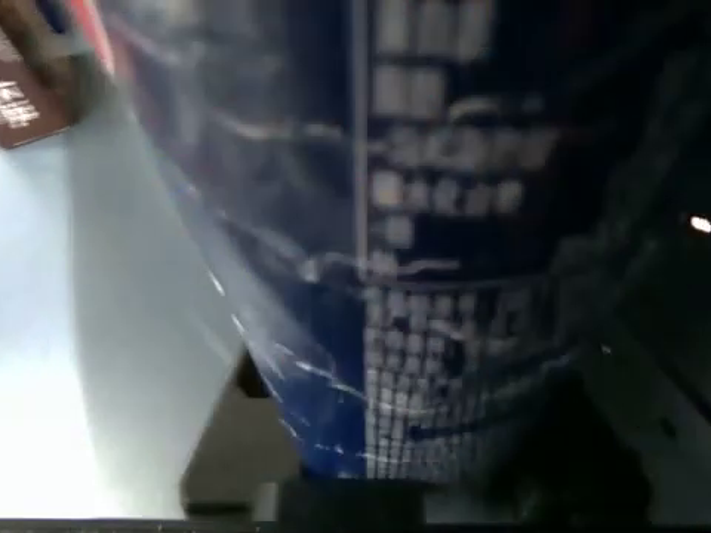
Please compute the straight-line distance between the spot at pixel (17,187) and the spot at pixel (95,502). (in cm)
18.8 cm

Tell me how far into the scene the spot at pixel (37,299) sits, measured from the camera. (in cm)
22.8 cm

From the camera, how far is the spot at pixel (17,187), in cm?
27.3 cm

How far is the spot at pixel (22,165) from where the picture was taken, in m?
0.283 m

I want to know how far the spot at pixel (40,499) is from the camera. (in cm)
17.7 cm

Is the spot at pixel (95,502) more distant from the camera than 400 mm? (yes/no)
no

